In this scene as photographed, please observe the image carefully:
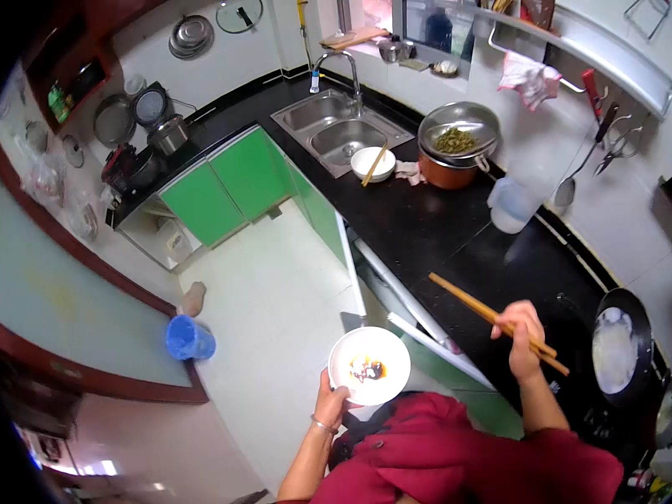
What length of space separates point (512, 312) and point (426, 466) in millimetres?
219

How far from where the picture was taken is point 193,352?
48.12 inches

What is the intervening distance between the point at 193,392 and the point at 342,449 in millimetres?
1264

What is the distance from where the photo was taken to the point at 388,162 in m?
0.860

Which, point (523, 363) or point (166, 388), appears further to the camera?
point (166, 388)

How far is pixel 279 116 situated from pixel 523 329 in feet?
4.558

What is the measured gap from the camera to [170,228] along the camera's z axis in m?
1.607

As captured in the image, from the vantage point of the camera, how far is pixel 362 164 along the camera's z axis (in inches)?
33.09

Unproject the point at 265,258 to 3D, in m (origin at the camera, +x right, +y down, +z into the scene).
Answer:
(-0.486, 0.044, 1.728)

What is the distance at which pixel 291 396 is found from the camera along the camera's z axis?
1202 mm

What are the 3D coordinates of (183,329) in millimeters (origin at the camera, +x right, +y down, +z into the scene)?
(-899, 447, 1263)

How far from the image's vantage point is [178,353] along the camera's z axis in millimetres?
1195

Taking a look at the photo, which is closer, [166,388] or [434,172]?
[434,172]

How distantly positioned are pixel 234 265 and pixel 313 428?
4.965 ft

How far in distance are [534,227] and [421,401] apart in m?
0.703

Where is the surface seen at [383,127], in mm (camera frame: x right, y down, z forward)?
(204, -566, 1067)

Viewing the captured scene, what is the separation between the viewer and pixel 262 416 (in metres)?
1.155

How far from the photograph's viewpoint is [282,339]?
137.0 cm

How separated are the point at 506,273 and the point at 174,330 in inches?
63.99

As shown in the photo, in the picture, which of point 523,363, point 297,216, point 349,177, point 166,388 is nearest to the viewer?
point 523,363

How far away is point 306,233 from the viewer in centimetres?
178.4

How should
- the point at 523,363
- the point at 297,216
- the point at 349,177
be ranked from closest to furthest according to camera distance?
1. the point at 523,363
2. the point at 349,177
3. the point at 297,216

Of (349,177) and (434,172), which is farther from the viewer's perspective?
(349,177)
